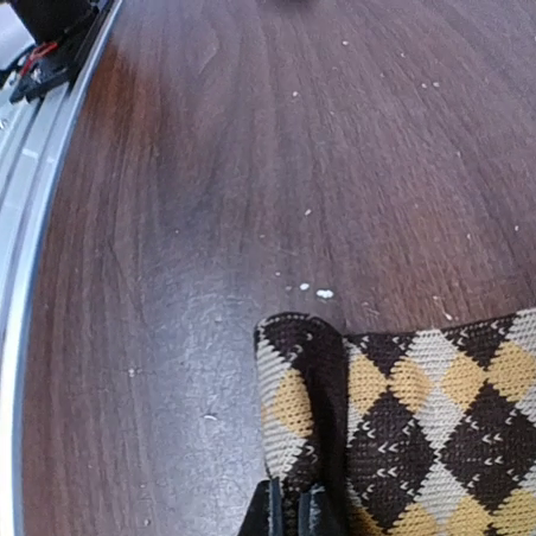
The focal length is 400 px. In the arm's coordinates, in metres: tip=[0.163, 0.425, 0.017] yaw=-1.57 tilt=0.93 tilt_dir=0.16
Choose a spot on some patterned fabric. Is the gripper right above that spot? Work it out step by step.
Patterned fabric: pixel (491, 444)
Going straight down, the gripper lands at: (292, 497)
Error right in the picture ≈ 0.053 m
Error up in the picture ≈ 0.009 m
Picture right, in the arm's axes = (cos(yaw), sin(yaw)) = (cos(-1.57), sin(-1.57)) = (0.001, -1.000)
Picture up, in the arm's axes = (-sin(yaw), cos(yaw)) = (1.000, 0.001)
Move = error right × picture right + error up × picture up = 0.053 × (0.001, -1.000) + 0.009 × (1.000, 0.001) = (0.009, -0.053) m
Goal = tip + move = (0.163, 0.425) + (0.009, -0.053) = (0.172, 0.372) m
Length of the move = √(0.009² + (-0.053)²) = 0.054 m
Lined up (within 0.02 m)? 0.054 ≥ 0.02, so no
